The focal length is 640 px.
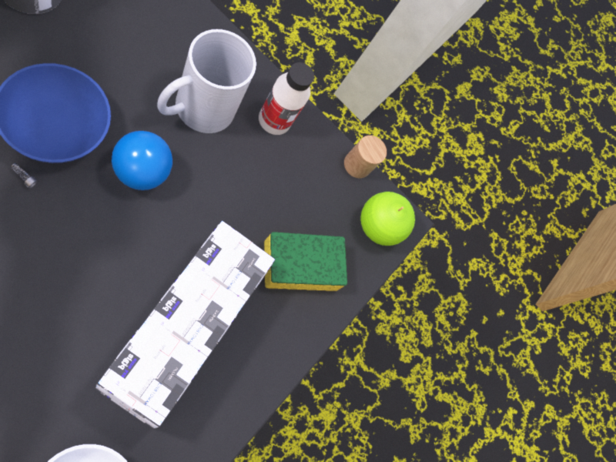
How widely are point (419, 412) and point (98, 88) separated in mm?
1314

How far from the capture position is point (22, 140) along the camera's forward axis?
0.72 meters

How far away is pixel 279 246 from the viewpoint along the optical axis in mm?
750

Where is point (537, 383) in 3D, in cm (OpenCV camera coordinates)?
(67.5, 44.9, 188.6)

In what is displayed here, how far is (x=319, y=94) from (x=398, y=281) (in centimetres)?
61.3

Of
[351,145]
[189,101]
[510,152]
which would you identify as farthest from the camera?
[510,152]

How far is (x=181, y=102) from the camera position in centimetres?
76.9

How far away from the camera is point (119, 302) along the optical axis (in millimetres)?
705

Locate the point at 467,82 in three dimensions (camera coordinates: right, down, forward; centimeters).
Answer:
(53.4, -49.8, 215.6)

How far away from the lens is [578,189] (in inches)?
85.43

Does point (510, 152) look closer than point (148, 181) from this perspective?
No

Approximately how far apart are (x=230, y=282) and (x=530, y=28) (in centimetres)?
204.0

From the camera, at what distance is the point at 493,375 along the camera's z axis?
184.7cm

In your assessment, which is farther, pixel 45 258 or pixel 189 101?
pixel 189 101

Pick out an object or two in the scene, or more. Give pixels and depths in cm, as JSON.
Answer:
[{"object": "sponge", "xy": [306, 262], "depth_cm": 75.5}, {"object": "ball", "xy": [142, 160], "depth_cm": 69.6}, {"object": "box", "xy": [185, 326], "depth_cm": 65.2}, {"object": "bolt", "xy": [25, 175], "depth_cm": 70.5}]

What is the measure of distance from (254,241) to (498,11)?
74.08 inches

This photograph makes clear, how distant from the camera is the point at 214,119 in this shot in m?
0.77

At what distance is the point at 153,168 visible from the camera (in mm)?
703
